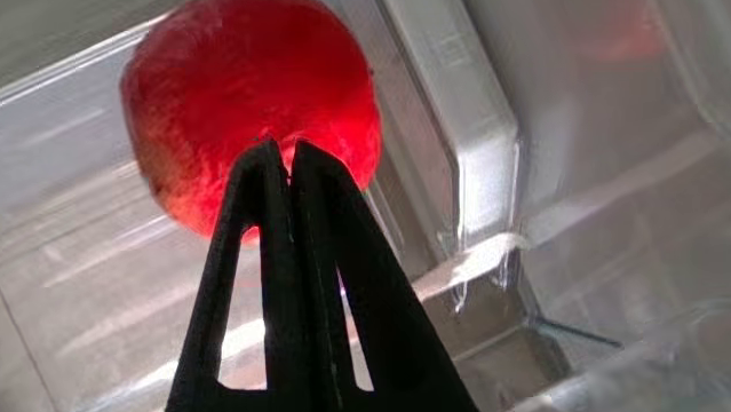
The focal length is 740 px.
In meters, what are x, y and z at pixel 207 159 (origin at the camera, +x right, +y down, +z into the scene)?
(-0.042, -0.012, 0.194)

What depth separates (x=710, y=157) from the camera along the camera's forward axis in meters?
0.189

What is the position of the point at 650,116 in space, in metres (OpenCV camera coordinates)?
(0.069, -0.023, 0.201)

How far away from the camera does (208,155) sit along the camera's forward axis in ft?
0.635

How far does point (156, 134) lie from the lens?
0.641 feet

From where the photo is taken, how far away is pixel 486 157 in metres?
0.258

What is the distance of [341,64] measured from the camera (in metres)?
0.205

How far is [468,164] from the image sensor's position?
0.836 ft

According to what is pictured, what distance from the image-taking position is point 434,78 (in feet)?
0.809

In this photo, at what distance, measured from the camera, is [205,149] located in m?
0.194

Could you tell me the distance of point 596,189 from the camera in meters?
0.243

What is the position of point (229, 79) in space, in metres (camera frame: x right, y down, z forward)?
(-0.036, -0.034, 0.193)
